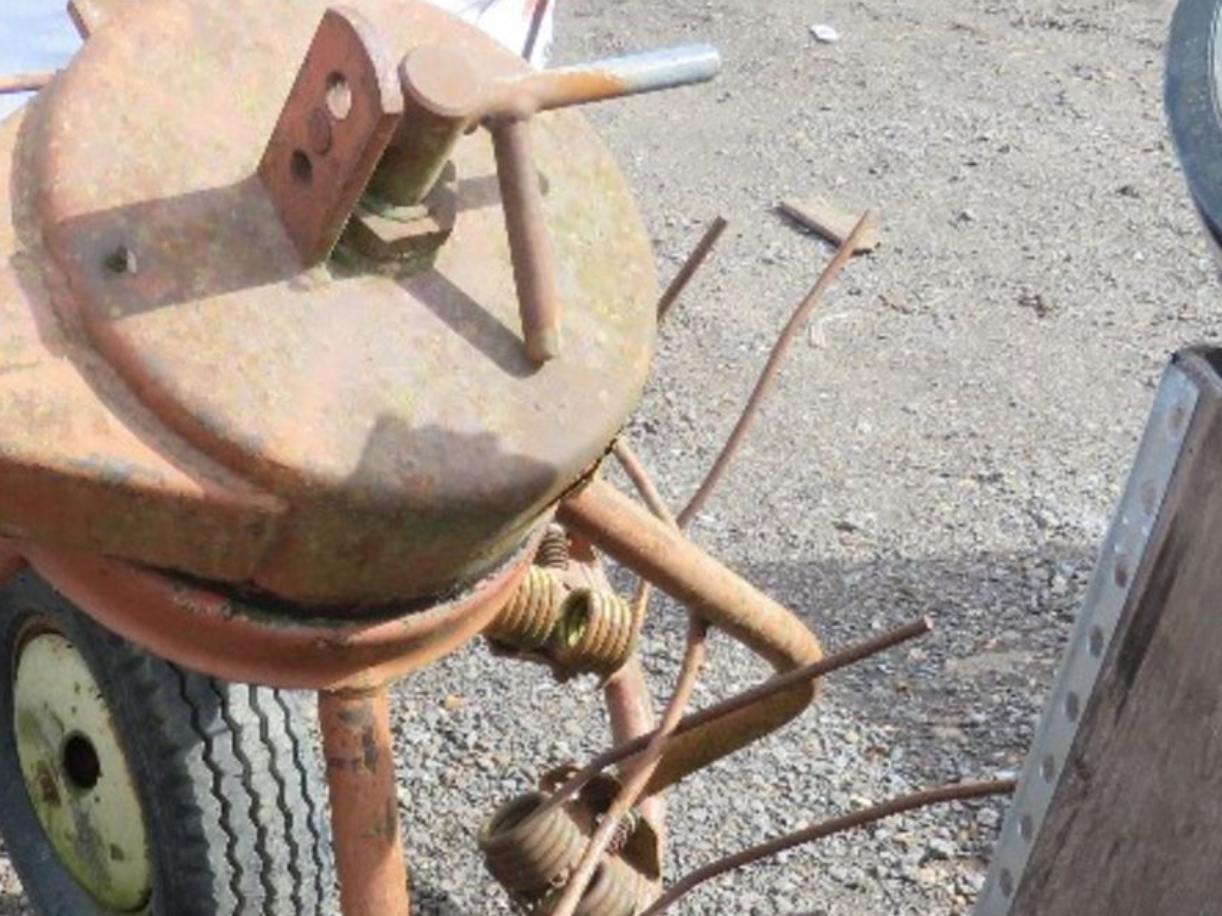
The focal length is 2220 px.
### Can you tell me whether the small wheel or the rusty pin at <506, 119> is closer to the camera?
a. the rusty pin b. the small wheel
a

